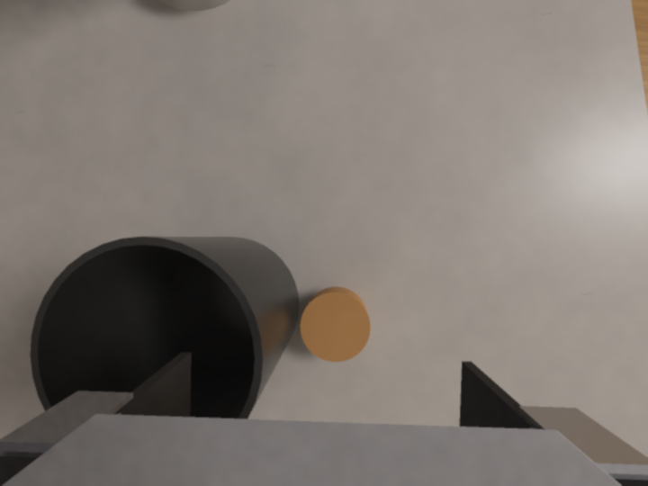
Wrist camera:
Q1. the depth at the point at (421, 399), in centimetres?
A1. approximately 21.2 centimetres

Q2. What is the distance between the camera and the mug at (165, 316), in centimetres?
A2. approximately 21.3 centimetres

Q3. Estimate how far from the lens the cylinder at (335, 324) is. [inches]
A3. approximately 7.6 inches

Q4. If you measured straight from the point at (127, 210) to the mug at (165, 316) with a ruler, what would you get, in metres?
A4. approximately 0.075 metres

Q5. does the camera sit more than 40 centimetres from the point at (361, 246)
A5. no

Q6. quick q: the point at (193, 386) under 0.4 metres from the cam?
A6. yes

